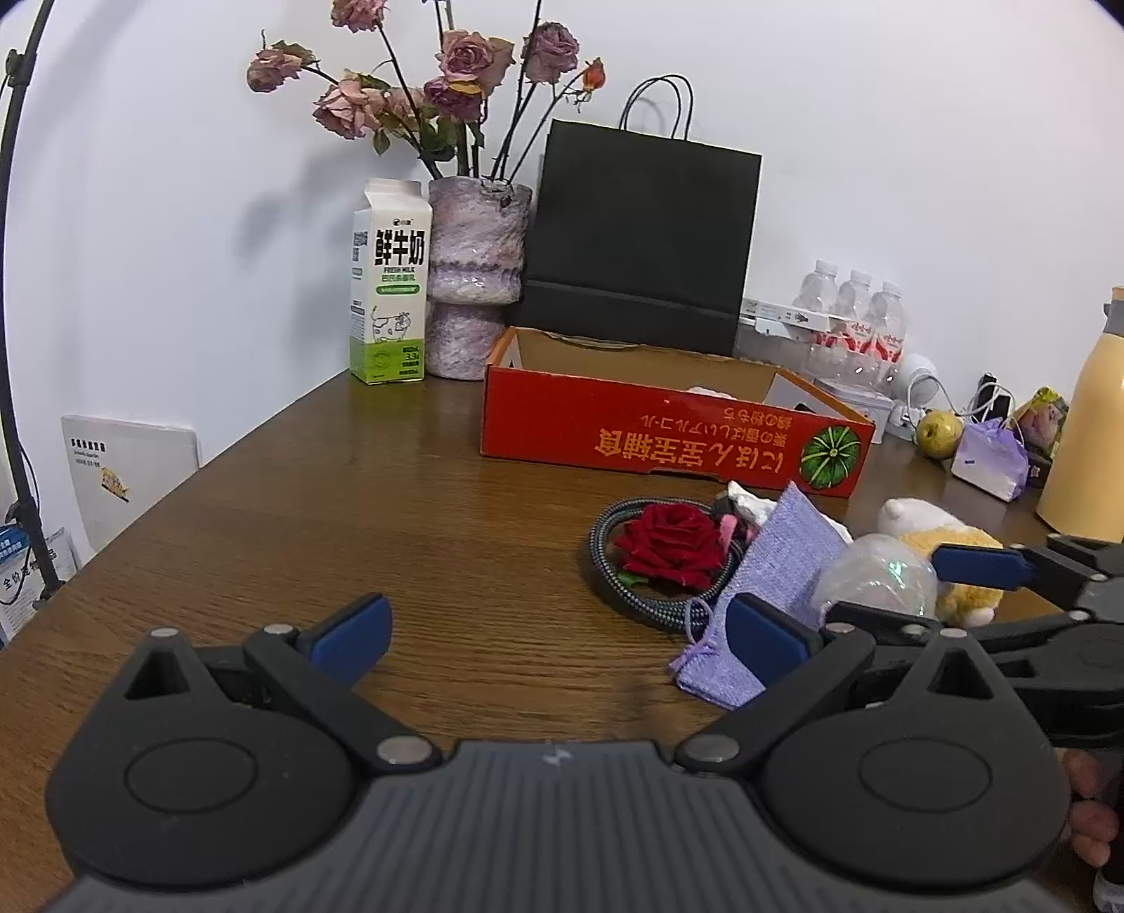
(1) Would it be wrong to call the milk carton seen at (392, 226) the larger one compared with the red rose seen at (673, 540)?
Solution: no
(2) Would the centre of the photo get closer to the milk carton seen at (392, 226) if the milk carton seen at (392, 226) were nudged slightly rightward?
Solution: yes
